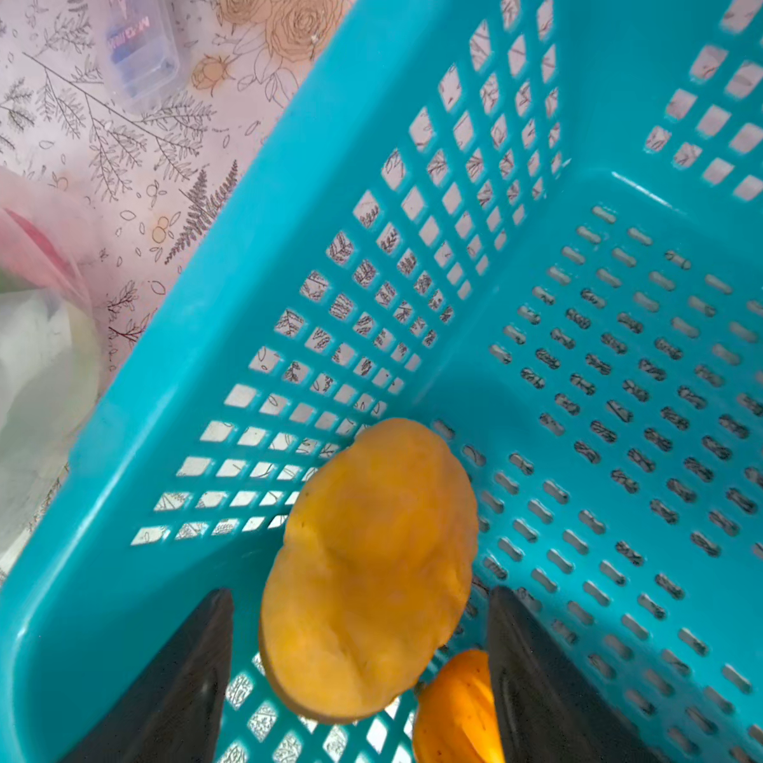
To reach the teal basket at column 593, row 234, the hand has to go right.
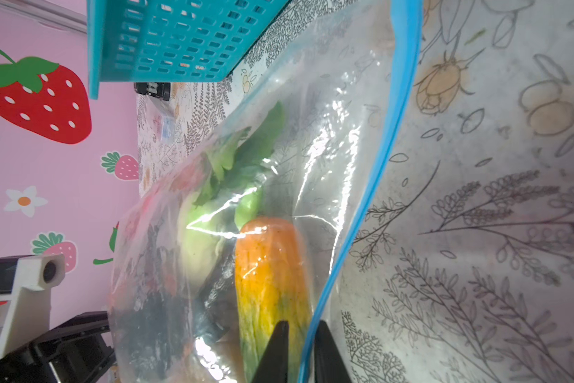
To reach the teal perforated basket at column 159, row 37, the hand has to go left.
